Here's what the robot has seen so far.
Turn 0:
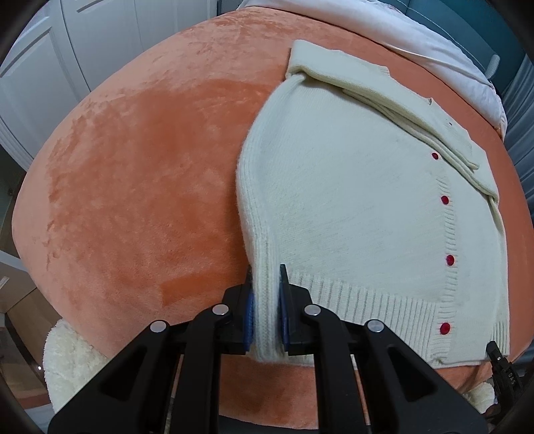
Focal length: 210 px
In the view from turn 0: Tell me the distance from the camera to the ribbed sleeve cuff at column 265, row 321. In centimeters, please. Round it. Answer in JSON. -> {"value_cm": 9}
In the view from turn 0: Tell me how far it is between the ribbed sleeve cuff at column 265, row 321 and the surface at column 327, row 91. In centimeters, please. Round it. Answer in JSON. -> {"value_cm": 28}
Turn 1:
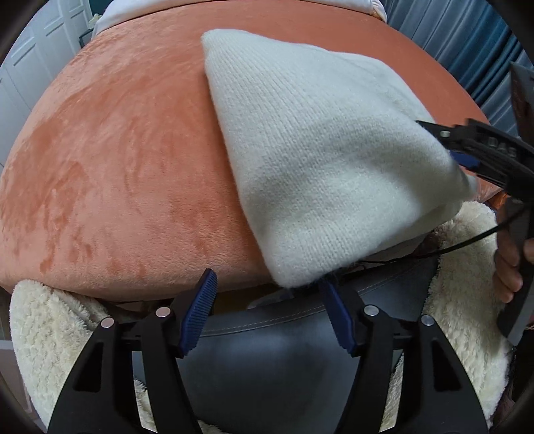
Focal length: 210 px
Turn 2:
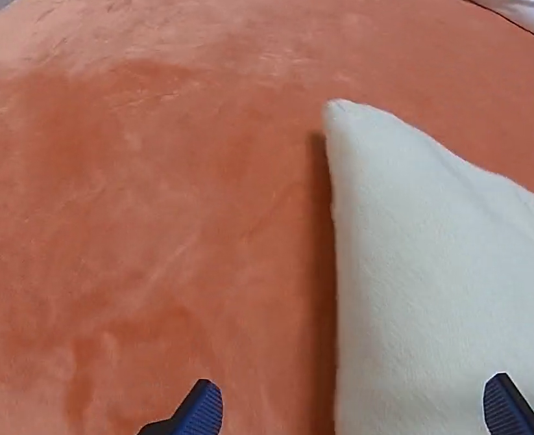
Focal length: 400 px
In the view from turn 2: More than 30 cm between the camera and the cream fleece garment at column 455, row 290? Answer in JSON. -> {"value": false}
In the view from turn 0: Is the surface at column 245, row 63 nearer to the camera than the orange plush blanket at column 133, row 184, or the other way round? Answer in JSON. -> {"value": "orange plush blanket at column 133, row 184"}
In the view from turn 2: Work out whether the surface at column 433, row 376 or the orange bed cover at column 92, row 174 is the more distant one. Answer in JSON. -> {"value": "orange bed cover at column 92, row 174"}
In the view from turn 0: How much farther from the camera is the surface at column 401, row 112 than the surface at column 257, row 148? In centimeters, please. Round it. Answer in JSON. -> {"value_cm": 7}
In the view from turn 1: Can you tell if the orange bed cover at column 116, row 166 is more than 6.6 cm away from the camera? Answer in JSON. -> {"value": true}
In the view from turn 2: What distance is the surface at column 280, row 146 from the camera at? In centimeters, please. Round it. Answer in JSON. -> {"value_cm": 31}
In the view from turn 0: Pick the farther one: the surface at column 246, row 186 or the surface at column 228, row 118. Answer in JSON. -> {"value": "surface at column 228, row 118"}
